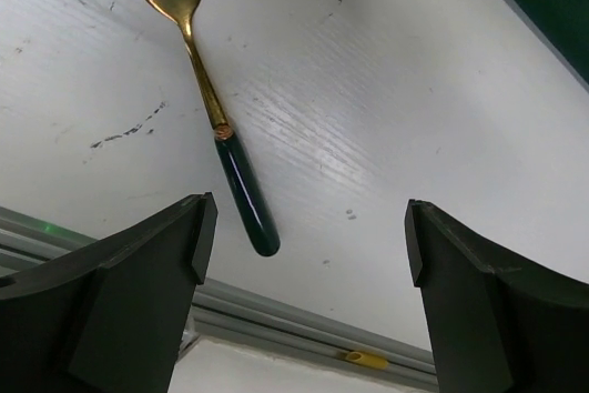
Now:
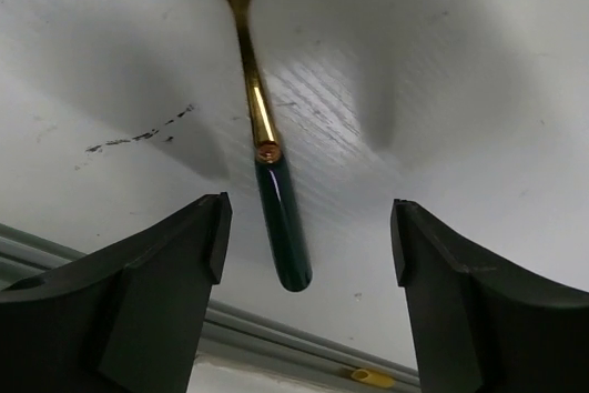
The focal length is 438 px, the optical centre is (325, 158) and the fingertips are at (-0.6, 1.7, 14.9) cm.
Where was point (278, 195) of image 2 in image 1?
[235, 167]
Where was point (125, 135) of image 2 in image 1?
[118, 132]
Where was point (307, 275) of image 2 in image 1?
[275, 242]
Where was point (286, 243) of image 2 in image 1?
[250, 210]
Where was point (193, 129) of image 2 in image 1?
[167, 121]
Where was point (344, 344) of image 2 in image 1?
[327, 317]
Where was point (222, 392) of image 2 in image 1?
[221, 370]
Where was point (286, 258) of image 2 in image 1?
[253, 224]
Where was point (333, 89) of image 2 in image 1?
[263, 80]
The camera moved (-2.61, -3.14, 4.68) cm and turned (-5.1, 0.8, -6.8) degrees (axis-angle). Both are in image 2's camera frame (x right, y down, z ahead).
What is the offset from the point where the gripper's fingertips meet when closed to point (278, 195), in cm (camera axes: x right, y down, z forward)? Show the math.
Same point in image 1: (235, 167)
Lens distortion: small
Without the rotation = (235, 167) rotated by (5.1, -0.8, 6.8) degrees = (230, 117)
Shift in y = 117 - 195 = -78 px
Pixels from centre = 117 - 158 = -41 px
Depth = (focal length * move down - pixels from centre * move ahead) / shift = (438 * (-3.14) - (-41) * 4.68) / (-78) = (-1375.32 - (-191.88)) / (-78) = -1183.44 / (-78) = 15.2 cm
Right of the camera = (x - centre x) * depth / focal length = (278 - 325) * 15.2 / 438 = -1.6 cm
Down from the camera = (y - centre y) * depth / focal length = (195 - 158) * 15.2 / 438 = 1.3 cm
From the fingertips = (right, down, depth) - fingertips = (-1.6, 1.3, 15.2) - (-0.6, 1.7, 14.9) = (-1.0, -0.4, 0.3) cm
Is that point where the fingertips would close? maybe
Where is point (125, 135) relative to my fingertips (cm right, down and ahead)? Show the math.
Same point in image 1: (118, 132)
Lens distortion: small
Without the rotation = (118, 132) rotated by (5.1, -0.8, 6.8) degrees = (115, 67)
Shift in y = 67 - 135 = -68 px
Pixels from centre = 67 - 158 = -91 px
Depth = (focal length * move down - pixels from centre * move ahead) / shift = (438 * (-3.14) - (-91) * 4.68) / (-68) = (-1375.32 - (-425.88)) / (-68) = -949.44 / (-68) = 14.0 cm
Right of the camera = (x - centre x) * depth / focal length = (125 - 325) * 14.0 / 438 = -6.4 cm
Down from the camera = (y - centre y) * depth / focal length = (135 - 158) * 14.0 / 438 = -0.7 cm
From the fingertips = (right, down, depth) - fingertips = (-6.4, -0.7, 14.0) - (-0.6, 1.7, 14.9) = (-5.8, -2.4, -0.9) cm
Is that point where the fingertips would close? no
